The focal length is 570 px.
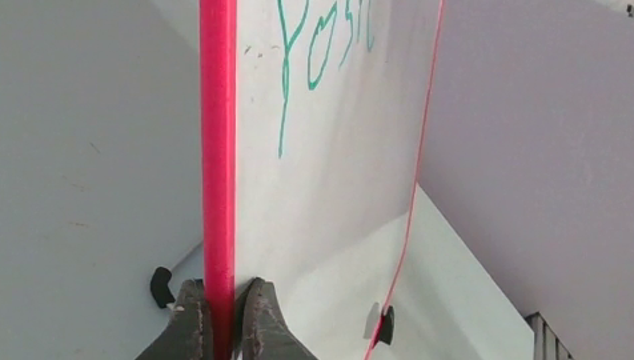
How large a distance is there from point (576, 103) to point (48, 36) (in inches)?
24.65

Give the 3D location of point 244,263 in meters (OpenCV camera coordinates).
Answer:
(-0.018, 0.020, 0.137)

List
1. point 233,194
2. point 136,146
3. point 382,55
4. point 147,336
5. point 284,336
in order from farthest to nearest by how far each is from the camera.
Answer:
point 136,146 > point 147,336 > point 382,55 > point 233,194 > point 284,336

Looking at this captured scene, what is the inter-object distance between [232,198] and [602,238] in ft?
2.569

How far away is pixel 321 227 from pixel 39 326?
0.517 feet

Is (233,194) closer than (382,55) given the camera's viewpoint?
Yes

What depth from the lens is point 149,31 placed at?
1.678 feet

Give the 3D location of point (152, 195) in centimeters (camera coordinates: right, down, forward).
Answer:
(-11.4, 1.1, 38.4)

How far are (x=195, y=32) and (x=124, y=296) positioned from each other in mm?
341

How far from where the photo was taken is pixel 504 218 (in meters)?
0.830

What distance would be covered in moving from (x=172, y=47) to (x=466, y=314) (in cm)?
43.7

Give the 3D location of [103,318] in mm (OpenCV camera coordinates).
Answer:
(-117, 75, 296)

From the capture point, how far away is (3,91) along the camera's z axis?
336 millimetres

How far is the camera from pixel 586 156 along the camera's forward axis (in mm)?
777

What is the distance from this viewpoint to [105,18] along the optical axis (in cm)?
47.0

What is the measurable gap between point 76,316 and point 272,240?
0.178 m

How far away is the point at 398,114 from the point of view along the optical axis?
1.103ft

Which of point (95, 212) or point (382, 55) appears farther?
point (95, 212)

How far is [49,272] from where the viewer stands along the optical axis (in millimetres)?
286

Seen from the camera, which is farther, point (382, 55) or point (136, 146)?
point (136, 146)

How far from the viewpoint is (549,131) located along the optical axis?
0.781 m

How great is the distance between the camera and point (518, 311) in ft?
2.826

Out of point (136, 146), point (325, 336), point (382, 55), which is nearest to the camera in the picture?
point (325, 336)
